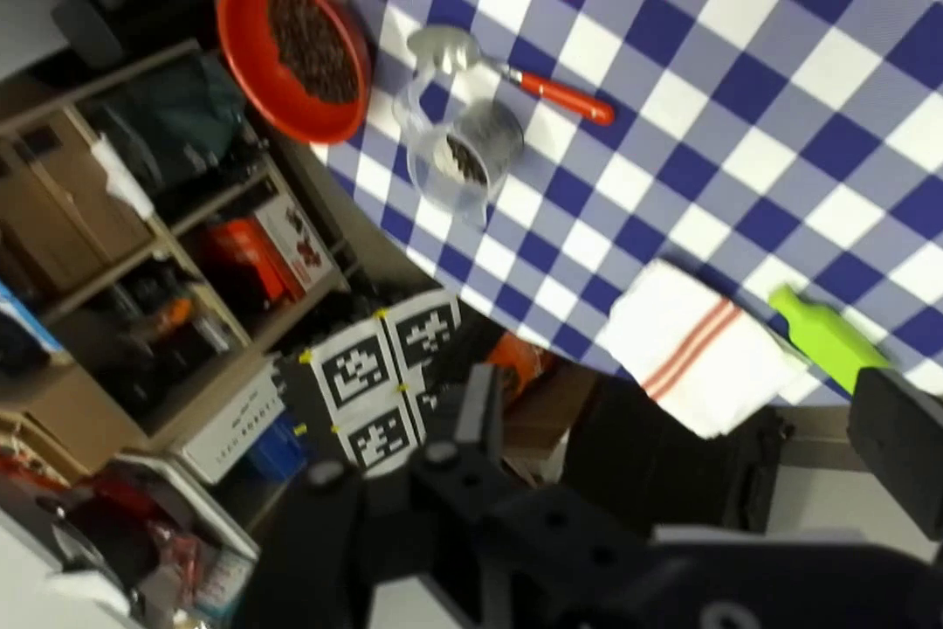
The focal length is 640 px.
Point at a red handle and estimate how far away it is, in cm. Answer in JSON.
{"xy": [539, 86], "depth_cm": 55.6}
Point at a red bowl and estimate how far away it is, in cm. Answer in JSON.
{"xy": [313, 120], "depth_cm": 67.0}
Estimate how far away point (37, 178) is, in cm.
136.7
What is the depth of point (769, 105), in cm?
49.0
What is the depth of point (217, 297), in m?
1.71
